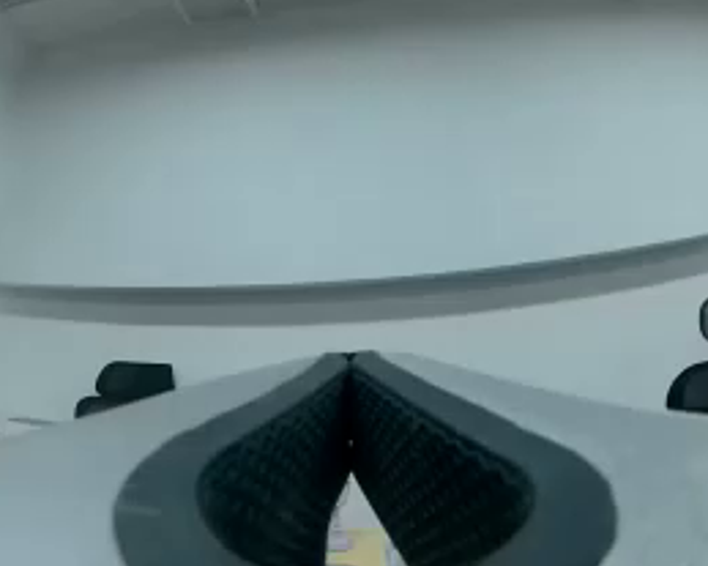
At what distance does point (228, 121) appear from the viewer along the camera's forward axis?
192.8 cm

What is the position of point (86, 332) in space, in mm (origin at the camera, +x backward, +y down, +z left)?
(-1902, 309, 1310)

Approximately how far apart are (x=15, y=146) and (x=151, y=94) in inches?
38.99

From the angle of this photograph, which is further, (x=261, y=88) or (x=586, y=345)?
(x=261, y=88)

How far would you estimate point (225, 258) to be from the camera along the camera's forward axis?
178.5 centimetres

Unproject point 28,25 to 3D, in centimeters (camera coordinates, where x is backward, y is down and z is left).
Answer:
(-195.2, -157.0, 223.8)

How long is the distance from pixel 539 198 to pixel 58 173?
8.163 ft

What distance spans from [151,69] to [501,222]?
2.108 meters

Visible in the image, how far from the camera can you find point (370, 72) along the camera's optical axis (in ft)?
6.329

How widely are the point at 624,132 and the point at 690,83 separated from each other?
0.653 m

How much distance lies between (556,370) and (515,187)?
0.806 m

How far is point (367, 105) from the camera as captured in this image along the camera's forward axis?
1.891 metres

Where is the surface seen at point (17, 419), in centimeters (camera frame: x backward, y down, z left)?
(-165.8, 73.5, 151.3)

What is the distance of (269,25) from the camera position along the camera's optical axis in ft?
6.713

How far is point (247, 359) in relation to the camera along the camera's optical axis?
1829 millimetres

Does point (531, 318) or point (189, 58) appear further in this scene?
point (189, 58)

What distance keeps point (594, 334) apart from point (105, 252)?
88.61 inches

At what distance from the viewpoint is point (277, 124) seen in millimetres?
1904

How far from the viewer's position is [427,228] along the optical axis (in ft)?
5.734

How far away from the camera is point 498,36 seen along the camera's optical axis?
1921 millimetres

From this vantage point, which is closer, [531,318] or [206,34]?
[531,318]
